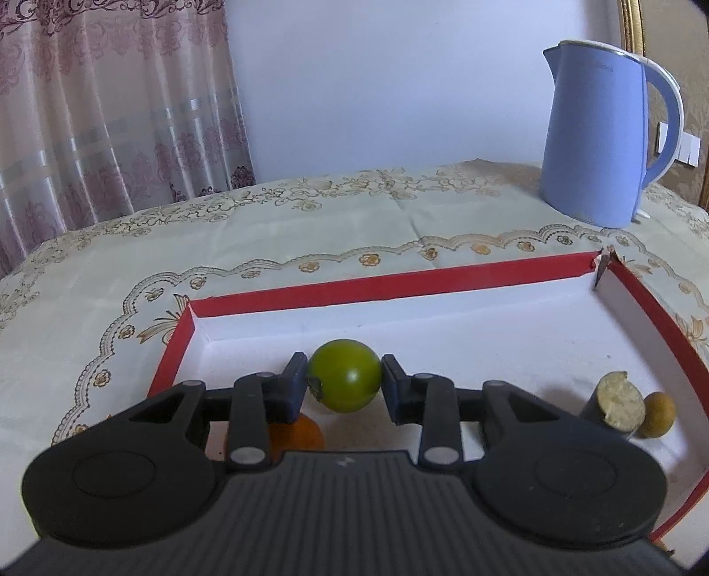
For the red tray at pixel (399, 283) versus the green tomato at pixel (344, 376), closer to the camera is the green tomato.
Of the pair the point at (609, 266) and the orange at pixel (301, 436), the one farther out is the point at (609, 266).
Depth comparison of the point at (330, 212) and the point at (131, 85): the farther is the point at (131, 85).
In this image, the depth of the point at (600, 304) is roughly 20.3 centimeters.
